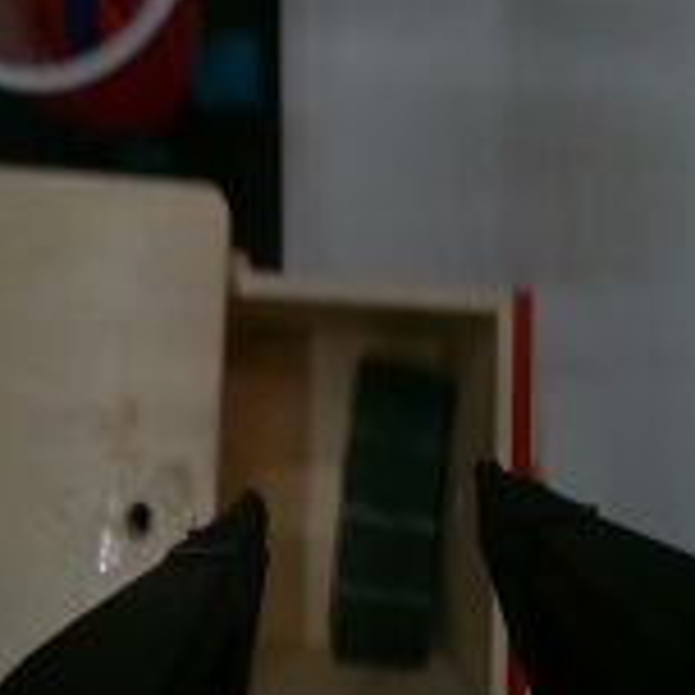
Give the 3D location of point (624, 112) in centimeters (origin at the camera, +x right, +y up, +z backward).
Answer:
(14.7, 9.3, -38.1)

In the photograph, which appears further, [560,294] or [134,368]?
[560,294]

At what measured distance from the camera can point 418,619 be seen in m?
0.30

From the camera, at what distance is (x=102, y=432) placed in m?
0.23

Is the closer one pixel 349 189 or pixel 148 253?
pixel 148 253

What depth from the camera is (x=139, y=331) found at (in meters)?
0.23

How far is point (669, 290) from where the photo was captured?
372 mm

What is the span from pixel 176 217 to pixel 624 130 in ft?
0.83

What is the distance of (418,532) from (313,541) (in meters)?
0.06

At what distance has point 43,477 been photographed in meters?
0.23

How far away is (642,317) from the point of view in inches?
14.55

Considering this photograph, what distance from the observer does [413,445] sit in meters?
0.31

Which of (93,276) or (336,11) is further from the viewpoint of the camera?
(336,11)

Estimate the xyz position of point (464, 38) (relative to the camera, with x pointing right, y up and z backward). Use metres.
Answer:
(0.061, 0.121, -0.380)

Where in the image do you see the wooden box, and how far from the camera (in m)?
(2, 473), 0.227 m

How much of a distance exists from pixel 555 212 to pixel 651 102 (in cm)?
7.1

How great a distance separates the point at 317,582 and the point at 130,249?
15.9 centimetres

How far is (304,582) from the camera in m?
0.34
